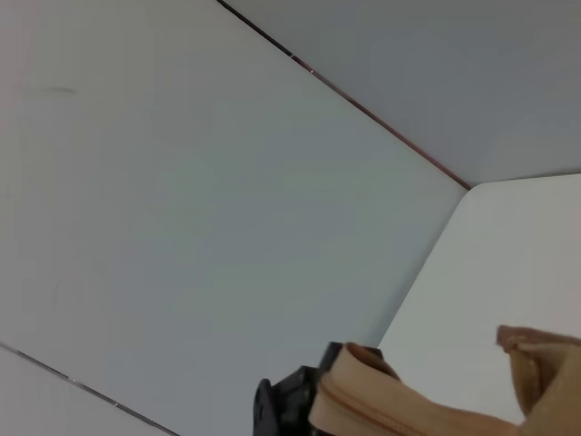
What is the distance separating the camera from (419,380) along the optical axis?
2.084 feet

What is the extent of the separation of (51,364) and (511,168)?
484 millimetres

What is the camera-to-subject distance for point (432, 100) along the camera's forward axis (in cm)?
62.4

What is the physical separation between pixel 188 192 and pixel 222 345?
0.531 feet

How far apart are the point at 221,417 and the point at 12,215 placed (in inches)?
11.40

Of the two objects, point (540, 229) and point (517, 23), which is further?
point (540, 229)

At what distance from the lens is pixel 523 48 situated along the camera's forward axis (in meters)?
0.48

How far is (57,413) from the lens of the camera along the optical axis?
2.133ft

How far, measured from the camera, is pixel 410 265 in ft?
2.48

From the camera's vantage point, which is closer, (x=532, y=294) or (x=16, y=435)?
(x=532, y=294)

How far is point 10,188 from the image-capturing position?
0.63m

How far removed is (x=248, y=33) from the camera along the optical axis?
0.69 meters

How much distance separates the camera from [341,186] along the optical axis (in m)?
0.73

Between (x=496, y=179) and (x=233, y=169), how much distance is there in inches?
10.82

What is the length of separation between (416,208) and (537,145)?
0.608 ft

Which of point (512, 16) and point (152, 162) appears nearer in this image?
point (512, 16)

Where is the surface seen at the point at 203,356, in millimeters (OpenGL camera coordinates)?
(-89, -142, -691)

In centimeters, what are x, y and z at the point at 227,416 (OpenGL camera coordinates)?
(-6.6, -20.7, -70.2)

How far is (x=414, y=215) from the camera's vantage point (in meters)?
0.76

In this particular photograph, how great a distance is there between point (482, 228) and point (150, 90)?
0.36 m

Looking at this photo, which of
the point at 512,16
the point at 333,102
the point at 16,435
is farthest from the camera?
the point at 333,102

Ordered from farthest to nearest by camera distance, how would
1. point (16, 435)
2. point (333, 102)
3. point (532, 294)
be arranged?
point (333, 102) → point (16, 435) → point (532, 294)

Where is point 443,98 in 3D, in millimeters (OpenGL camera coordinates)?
(139, 108, -611)
